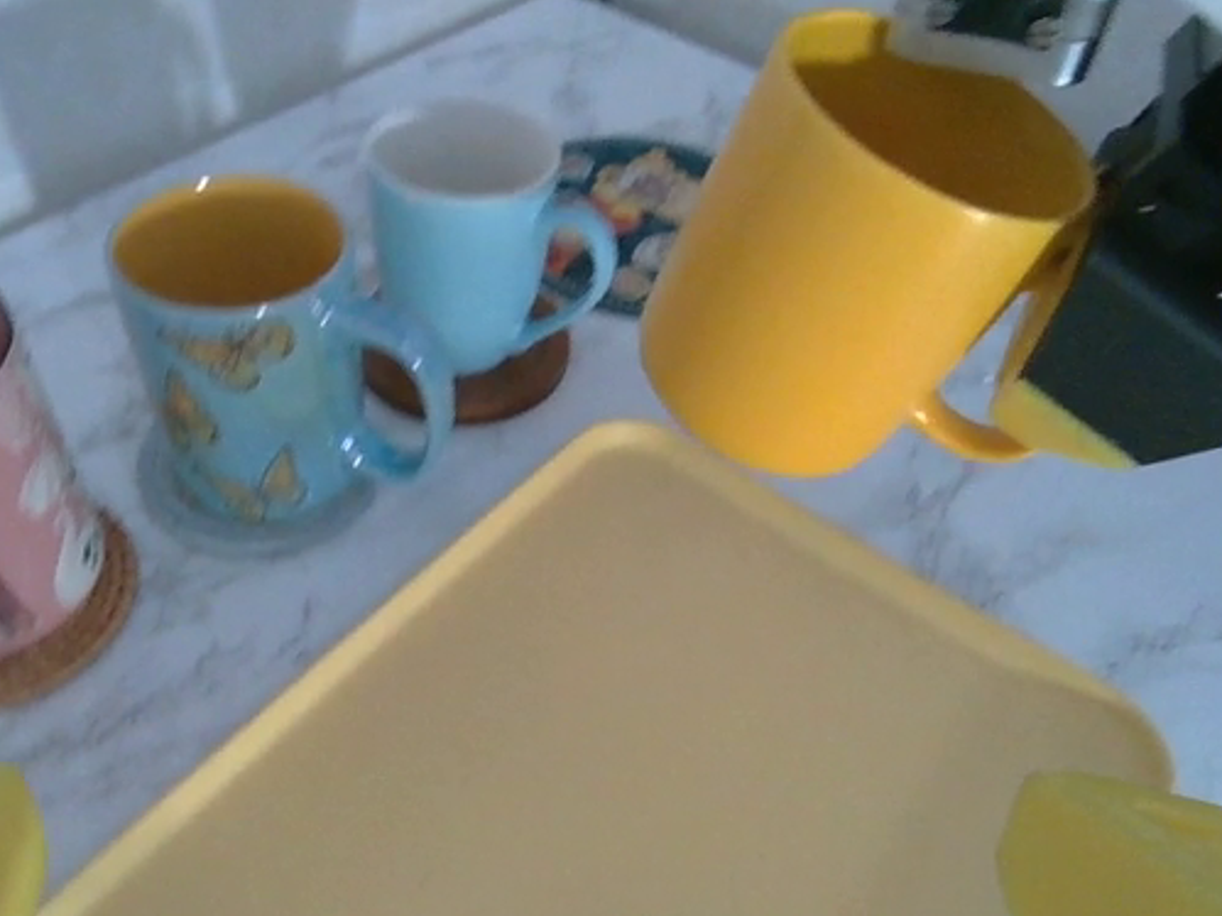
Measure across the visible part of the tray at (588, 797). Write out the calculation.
Actual span ~ 34.8 cm
Opposite edges: (202, 767), (1171, 767)
Apparent span = 1171 - 202 = 969 px
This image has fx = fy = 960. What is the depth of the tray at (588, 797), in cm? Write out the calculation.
Distance from the camera = focal length * actual span / apparent span = 960 * 34.8 / 969 = 34.5 cm
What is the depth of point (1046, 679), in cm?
37.6
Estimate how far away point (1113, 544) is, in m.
0.43
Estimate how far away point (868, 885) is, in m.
0.33
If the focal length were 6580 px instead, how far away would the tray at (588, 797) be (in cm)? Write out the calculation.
Distance from the camera = focal length * actual span / apparent span = 6580 * 34.8 / 969 = 236.3 cm
